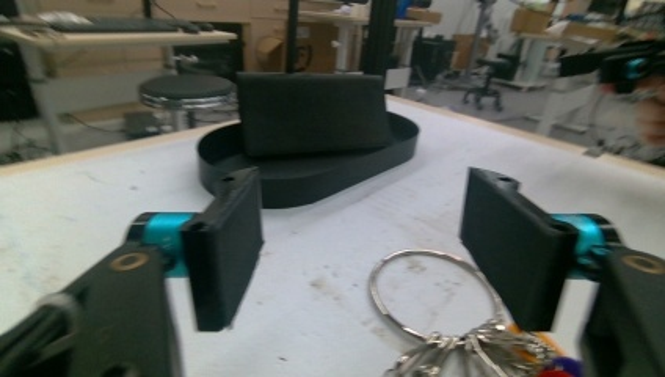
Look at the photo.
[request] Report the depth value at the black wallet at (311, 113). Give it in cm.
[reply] Estimated at 40.4 cm.
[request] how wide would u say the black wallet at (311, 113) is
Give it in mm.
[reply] It measures about 92 mm.
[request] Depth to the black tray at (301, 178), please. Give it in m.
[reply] 0.298 m from the camera.
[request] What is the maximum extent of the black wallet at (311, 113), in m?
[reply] Probably 0.182 m.
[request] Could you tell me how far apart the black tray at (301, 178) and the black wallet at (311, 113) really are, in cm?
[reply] Around 13.2 cm, point to point.
